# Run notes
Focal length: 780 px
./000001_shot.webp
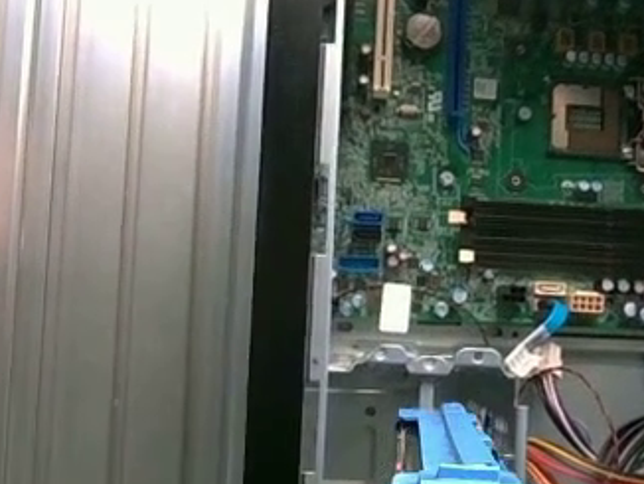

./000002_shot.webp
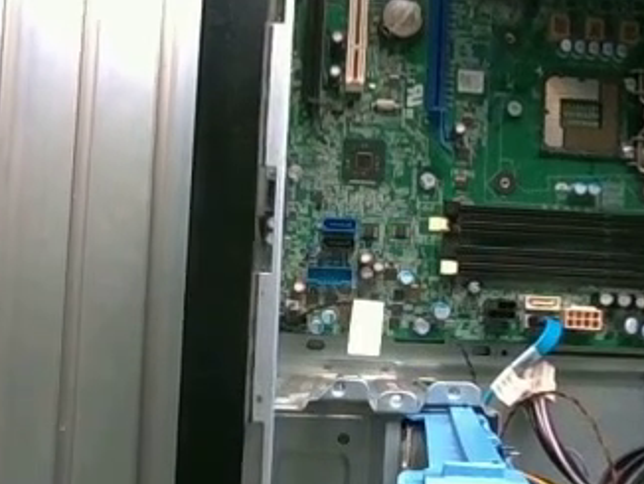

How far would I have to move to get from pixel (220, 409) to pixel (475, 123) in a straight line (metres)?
Close to 0.224 m.
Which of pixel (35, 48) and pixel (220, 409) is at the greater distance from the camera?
Pixel (35, 48), it's more distant.
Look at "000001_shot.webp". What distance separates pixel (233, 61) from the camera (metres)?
I'd say 0.461 m.
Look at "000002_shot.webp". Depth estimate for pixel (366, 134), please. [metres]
0.392 m or so.
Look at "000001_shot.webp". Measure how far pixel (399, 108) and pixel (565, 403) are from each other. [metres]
~0.190 m
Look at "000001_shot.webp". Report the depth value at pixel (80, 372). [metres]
It's about 0.446 m away.
